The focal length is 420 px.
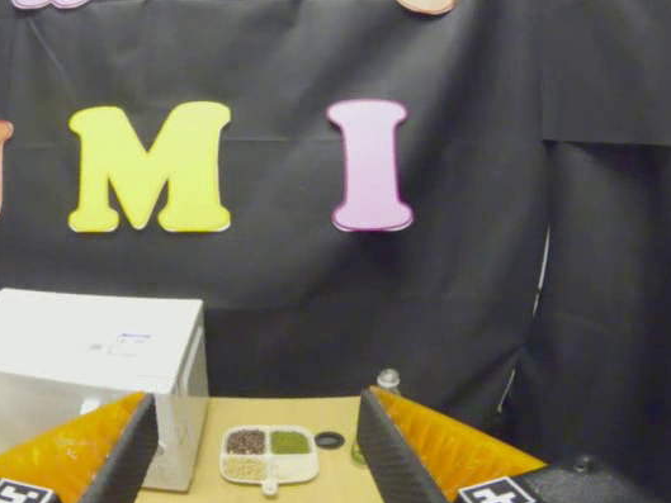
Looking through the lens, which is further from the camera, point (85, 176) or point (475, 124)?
point (475, 124)

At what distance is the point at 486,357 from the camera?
0.981m

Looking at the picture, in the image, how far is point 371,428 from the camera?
0.134 m

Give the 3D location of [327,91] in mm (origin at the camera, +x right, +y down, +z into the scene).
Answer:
(-3, -371, 777)

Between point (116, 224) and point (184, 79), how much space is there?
0.377m

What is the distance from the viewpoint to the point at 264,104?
0.762m

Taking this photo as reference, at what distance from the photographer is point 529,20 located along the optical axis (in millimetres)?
776

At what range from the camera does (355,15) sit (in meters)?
0.739

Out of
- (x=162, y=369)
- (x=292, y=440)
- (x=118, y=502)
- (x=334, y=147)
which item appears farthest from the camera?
(x=334, y=147)

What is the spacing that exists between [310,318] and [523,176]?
0.621 meters

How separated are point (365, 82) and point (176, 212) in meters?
0.503

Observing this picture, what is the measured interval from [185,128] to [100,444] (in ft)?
2.518

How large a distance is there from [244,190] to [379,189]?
27.9cm

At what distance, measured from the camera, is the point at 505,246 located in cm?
90.8

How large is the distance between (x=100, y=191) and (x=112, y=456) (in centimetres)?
78.4

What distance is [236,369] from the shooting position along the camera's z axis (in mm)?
855

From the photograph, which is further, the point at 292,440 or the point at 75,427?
the point at 292,440

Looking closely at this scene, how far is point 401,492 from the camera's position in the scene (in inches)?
3.81

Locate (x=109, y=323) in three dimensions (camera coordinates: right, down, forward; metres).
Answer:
(-0.347, 0.133, 0.552)

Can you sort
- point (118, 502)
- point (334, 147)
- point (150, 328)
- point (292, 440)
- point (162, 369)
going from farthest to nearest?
point (334, 147) > point (292, 440) > point (150, 328) > point (162, 369) > point (118, 502)

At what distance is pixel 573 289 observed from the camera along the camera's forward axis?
829 millimetres

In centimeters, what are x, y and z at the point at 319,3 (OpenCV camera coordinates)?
(-0.2, -60.5, 72.4)

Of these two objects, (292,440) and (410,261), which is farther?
(410,261)
